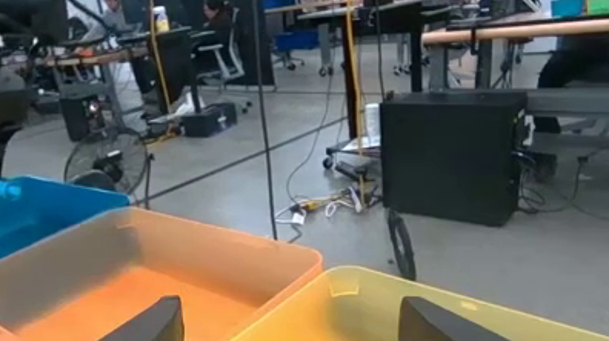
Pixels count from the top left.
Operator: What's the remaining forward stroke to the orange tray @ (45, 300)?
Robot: 31.7 cm.
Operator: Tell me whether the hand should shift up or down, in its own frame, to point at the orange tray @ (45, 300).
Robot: Down.
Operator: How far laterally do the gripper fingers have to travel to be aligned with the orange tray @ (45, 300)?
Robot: Left: 20.0 cm.
